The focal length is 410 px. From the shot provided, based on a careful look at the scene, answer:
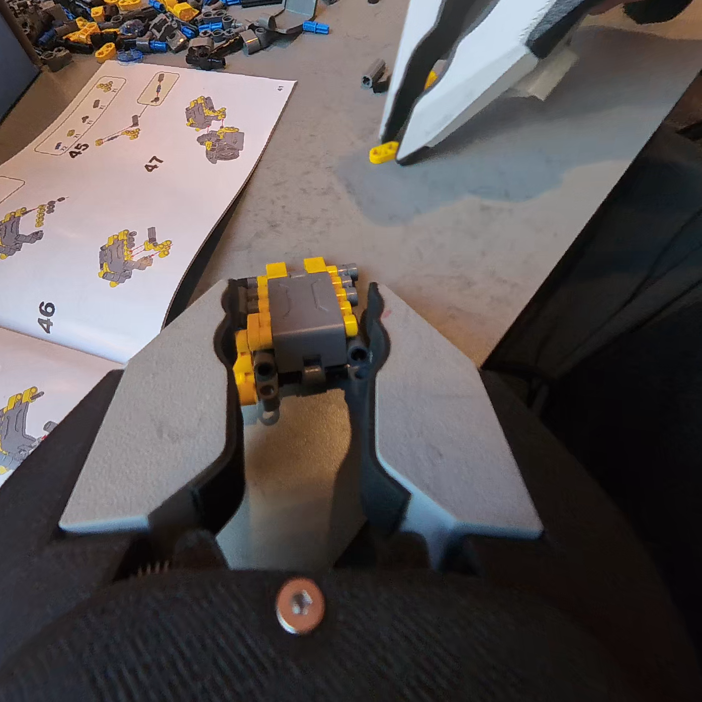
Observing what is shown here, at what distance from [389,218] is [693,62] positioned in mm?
187

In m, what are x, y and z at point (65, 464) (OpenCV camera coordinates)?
(-0.051, 0.020, 0.067)

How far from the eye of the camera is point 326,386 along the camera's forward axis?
152 millimetres

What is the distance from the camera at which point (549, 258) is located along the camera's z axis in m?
0.175

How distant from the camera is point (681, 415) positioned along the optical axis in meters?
0.166

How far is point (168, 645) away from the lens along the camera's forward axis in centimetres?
4.7

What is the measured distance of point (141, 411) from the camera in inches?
3.08

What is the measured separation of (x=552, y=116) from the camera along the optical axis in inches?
8.16

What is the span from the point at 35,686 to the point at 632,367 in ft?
0.768

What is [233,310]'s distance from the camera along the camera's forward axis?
4.63 inches

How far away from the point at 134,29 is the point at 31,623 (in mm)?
318

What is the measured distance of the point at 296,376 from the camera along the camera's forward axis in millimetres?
147

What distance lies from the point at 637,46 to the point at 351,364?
245 mm

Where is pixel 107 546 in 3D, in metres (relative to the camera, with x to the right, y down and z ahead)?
(-0.036, 0.028, 0.058)

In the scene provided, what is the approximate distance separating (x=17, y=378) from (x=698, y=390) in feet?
0.820

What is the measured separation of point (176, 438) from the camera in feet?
0.243

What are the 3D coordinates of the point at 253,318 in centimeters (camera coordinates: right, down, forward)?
(-3.5, -1.2, 13.8)
